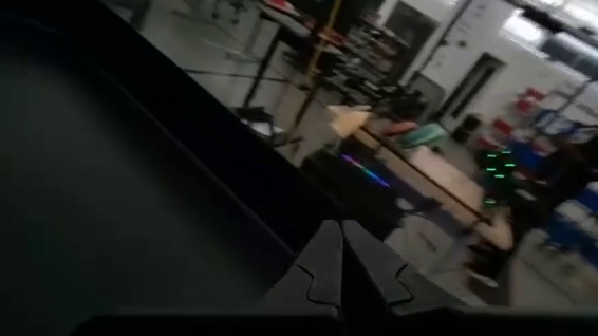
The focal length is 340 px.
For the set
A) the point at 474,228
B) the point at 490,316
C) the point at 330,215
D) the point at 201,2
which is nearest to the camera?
the point at 490,316

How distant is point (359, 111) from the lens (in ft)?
7.422

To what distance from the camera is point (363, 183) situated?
207.0 centimetres

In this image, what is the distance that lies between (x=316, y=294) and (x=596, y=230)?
16.089 feet

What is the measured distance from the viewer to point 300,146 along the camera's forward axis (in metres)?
3.163

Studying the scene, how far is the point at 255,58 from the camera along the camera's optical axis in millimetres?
4089

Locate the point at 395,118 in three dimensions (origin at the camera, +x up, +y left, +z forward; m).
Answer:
(0.342, -0.676, 2.419)

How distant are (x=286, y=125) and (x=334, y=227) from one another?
3.083m

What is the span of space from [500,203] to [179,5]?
4.173 metres

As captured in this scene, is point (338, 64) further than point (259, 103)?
No

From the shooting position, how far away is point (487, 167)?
2356 mm

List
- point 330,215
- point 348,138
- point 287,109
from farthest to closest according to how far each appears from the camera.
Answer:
point 287,109 → point 348,138 → point 330,215

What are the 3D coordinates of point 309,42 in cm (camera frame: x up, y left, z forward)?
(94.3, -7.7, 262.6)

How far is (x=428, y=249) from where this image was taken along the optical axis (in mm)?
2371

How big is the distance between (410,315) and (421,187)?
2071 mm

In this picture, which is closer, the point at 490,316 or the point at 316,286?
the point at 490,316

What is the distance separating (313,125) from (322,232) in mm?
3044

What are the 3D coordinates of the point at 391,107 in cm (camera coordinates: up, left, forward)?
(43.4, -66.3, 248.4)

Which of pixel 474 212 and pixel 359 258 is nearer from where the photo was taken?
pixel 359 258

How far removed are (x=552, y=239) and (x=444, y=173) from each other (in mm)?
2736

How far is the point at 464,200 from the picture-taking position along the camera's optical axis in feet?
6.553

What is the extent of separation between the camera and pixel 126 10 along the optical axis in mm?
2365

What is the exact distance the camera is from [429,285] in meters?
0.066
